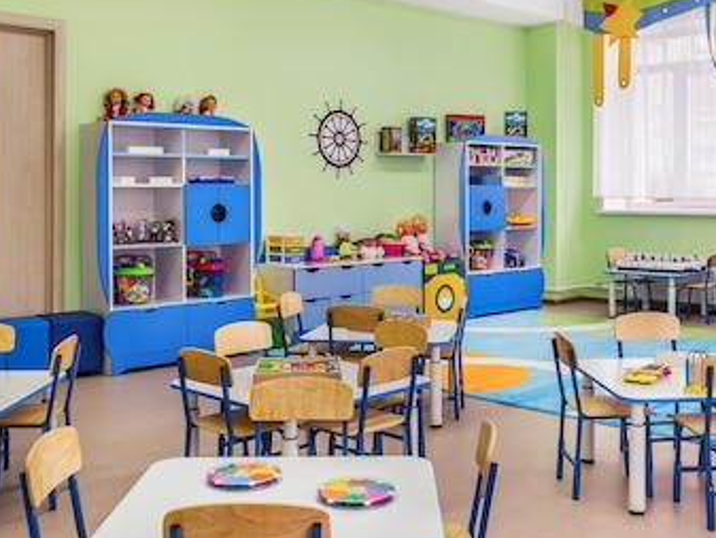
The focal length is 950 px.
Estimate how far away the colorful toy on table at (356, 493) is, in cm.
266.6
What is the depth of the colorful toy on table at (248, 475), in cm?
282.8
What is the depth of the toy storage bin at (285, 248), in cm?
910.2
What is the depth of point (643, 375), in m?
4.621
